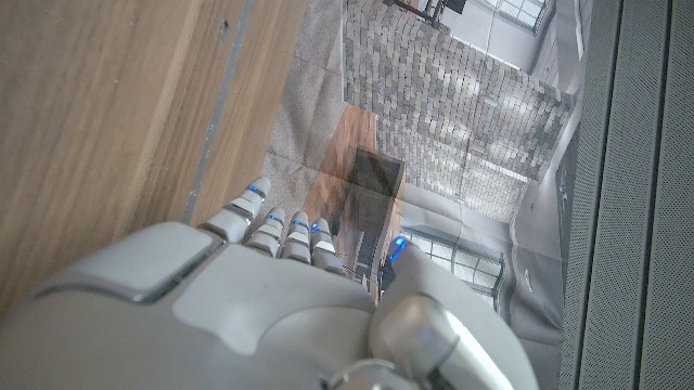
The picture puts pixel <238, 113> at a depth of nine inches.
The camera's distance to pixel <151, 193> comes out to six inches.
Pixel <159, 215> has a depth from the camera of six inches.
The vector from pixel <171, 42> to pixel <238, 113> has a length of four inches.
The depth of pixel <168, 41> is five inches.
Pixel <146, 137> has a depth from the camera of five inches.
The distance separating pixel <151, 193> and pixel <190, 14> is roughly four inches.
